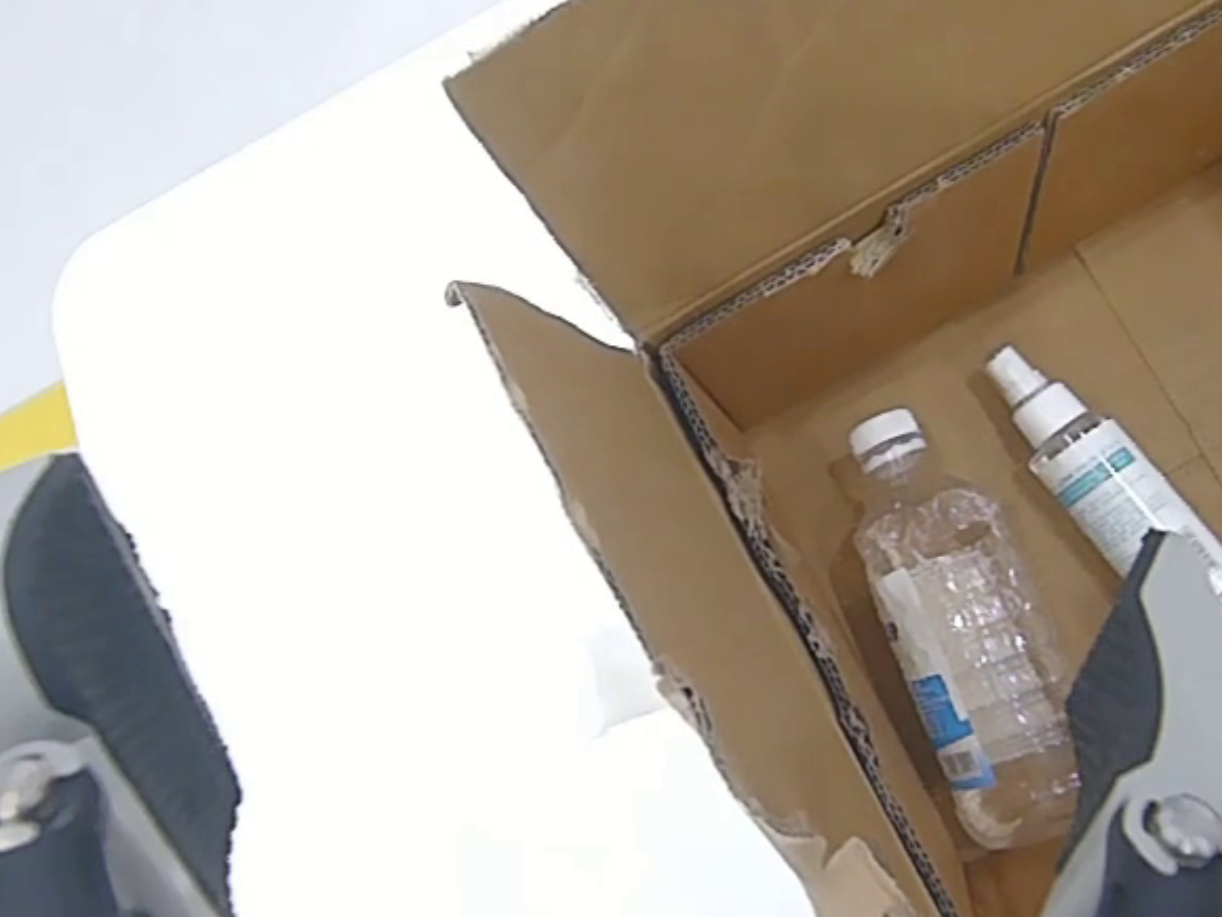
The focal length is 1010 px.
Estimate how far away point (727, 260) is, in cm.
33.6
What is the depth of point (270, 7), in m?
1.366
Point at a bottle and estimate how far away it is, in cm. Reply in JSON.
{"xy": [966, 625], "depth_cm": 41.0}
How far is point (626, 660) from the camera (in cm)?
49.8
